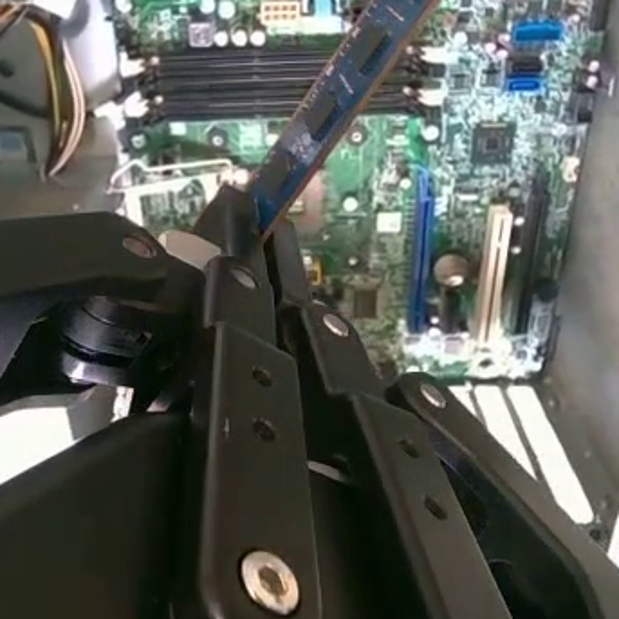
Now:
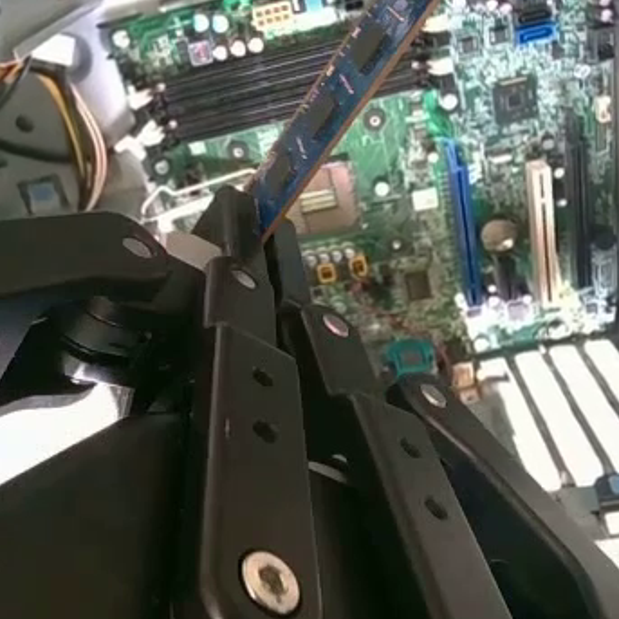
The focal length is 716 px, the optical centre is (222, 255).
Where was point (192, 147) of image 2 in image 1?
[172, 126]
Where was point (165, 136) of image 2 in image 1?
[148, 110]
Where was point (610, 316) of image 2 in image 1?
[537, 365]
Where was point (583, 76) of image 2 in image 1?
[559, 134]
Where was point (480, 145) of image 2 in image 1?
[451, 180]
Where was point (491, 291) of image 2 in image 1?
[433, 322]
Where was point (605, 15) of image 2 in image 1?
[591, 81]
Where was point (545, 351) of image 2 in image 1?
[471, 388]
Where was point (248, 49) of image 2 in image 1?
[249, 41]
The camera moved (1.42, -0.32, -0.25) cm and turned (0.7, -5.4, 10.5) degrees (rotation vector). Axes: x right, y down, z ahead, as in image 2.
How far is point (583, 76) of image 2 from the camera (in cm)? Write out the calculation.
Same point in image 1: (559, 134)
Lens distortion: small
Without the rotation = (559, 134) rotated by (-0.7, 5.4, -10.5) degrees = (615, 69)
Shift in x = 615 - 583 = 32 px
Pixels from centre = 615 - 222 = 393 px
Depth = (focal length * move right - pixels from centre * move ahead) / shift = (716 * 1.42 - 393 * (-0.25)) / 32 = (1016.72 - (-98.25)) / 32 = 1114.97 / 32 = 34.8 cm
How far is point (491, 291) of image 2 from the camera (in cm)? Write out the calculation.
Same point in image 1: (433, 322)
Lens distortion: small
Without the rotation = (433, 322) rotated by (-0.7, 5.4, -10.5) degrees = (518, 286)
Shift in x = 518 - 491 = 27 px
Pixels from centre = 518 - 222 = 296 px
Depth = (focal length * move right - pixels from centre * move ahead) / shift = (716 * 1.42 - 296 * (-0.25)) / 27 = (1016.72 - (-74)) / 27 = 1090.72 / 27 = 40.4 cm
